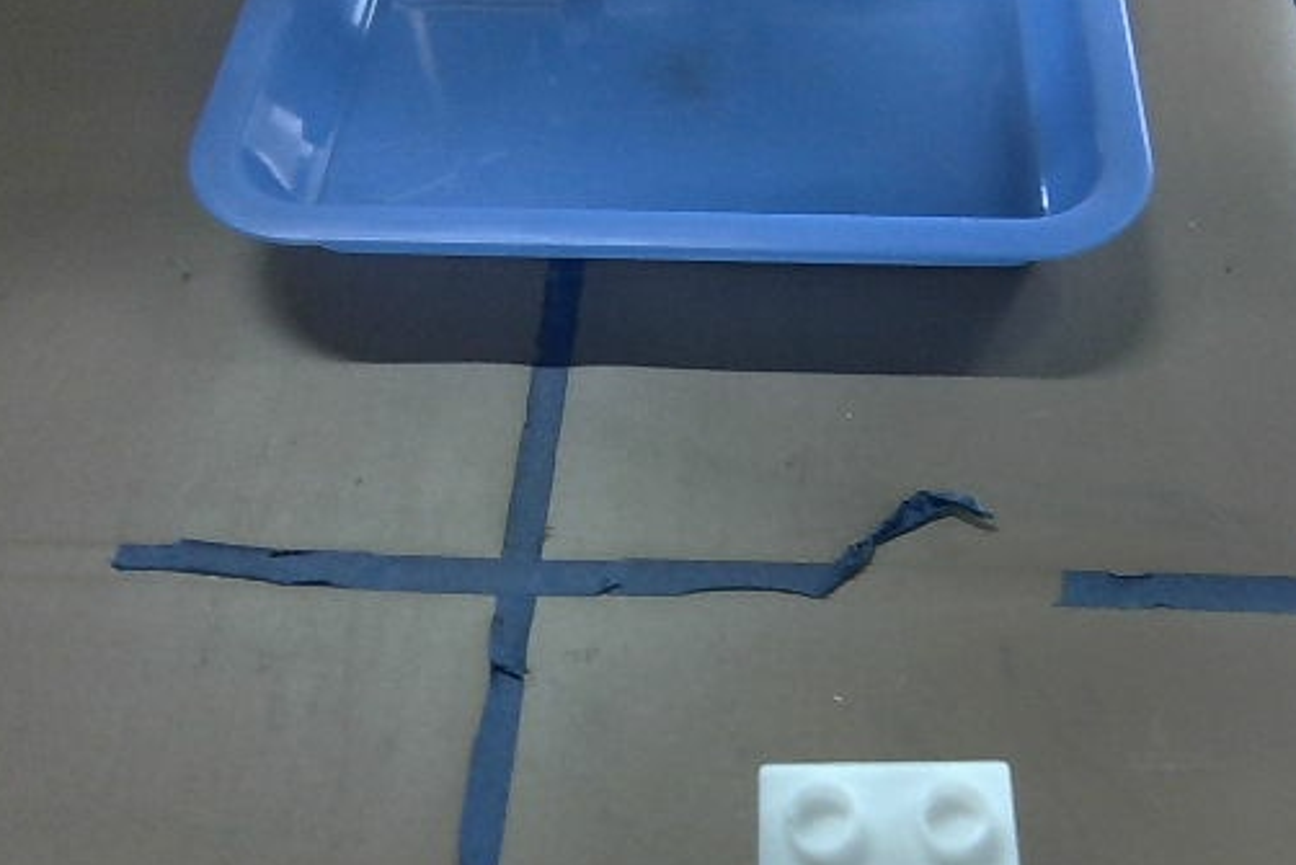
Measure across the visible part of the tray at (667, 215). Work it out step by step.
True span ~ 26.1 cm
Edge pixels: (215, 85), (1139, 85)
Span in the image = 1139 - 215 = 924 px
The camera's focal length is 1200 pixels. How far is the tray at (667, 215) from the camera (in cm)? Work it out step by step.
Distance from the camera = focal length * true span / span in the image = 1200 * 26.1 / 924 = 33.9 cm
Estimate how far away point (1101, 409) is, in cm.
32.4
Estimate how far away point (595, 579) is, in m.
0.298
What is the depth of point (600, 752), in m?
0.277
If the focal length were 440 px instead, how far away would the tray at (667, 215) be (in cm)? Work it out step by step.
Distance from the camera = focal length * true span / span in the image = 440 * 26.1 / 924 = 12.4 cm
